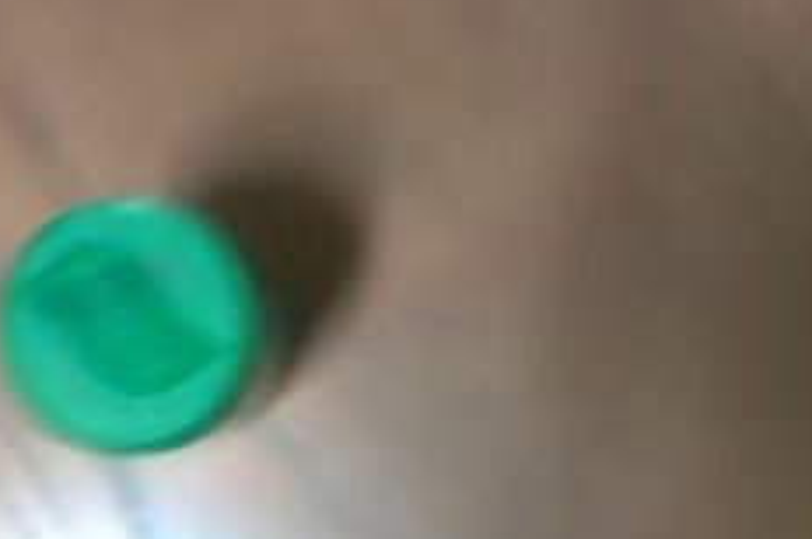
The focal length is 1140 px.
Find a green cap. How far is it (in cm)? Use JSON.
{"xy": [124, 302], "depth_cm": 28.7}
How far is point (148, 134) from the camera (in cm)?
37.2
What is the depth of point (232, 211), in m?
0.37
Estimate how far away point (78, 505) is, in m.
0.37
